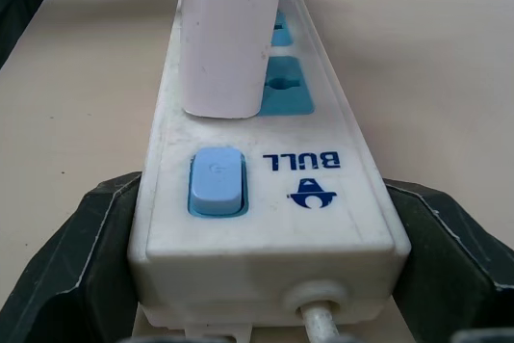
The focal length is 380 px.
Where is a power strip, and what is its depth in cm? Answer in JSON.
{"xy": [261, 208], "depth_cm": 7.9}
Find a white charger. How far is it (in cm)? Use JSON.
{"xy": [226, 17], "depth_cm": 8.3}
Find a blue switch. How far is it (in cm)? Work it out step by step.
Location: (216, 179)
Edge pixels: (190, 181), (244, 181)
Size in the image = 244 - 190 = 54 px
Physical size ≈ 1.2 cm
Depth = focal length · physical size / size in the image = 380 · 1.2 / 54 = 8.4 cm
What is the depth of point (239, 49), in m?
0.09
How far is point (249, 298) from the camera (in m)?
0.08
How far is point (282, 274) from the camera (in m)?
0.07
